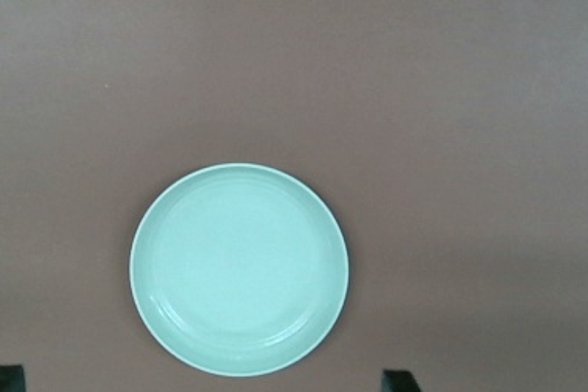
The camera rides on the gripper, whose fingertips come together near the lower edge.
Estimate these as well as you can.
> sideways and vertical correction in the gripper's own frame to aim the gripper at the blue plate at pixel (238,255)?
right by 0.6 centimetres, down by 7.1 centimetres
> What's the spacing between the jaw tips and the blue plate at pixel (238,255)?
roughly 39.9 centimetres
